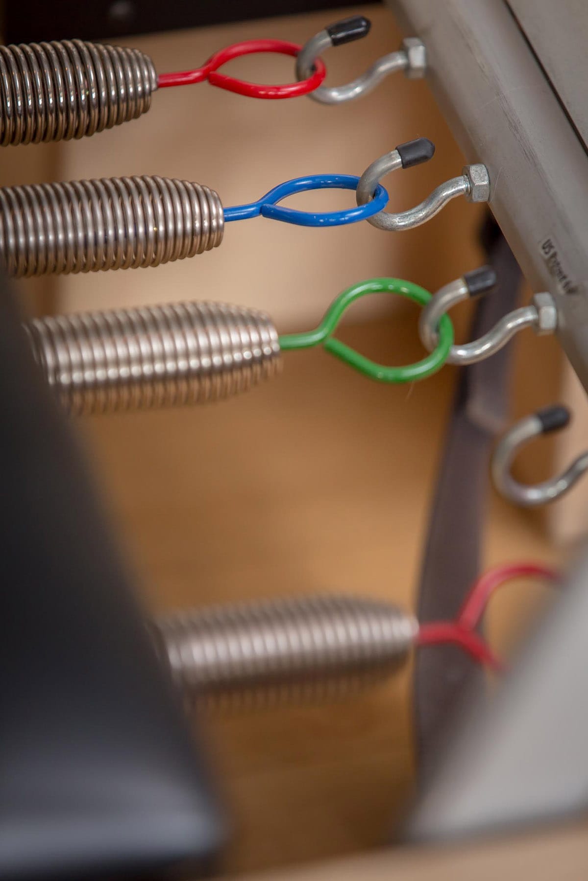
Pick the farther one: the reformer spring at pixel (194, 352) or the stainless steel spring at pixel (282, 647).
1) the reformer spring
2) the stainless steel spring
2) the stainless steel spring
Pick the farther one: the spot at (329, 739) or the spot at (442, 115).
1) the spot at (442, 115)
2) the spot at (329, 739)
2) the spot at (329, 739)
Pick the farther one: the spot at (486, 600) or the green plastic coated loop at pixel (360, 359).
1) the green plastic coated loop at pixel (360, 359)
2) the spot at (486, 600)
2) the spot at (486, 600)
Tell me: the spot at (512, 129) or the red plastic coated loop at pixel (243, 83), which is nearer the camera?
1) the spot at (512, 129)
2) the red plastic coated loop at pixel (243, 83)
1) the spot at (512, 129)
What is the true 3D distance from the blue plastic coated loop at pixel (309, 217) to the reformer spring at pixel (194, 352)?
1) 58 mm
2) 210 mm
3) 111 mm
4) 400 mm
1) 58 mm
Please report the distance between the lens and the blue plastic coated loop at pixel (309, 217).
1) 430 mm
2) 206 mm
1) 430 mm
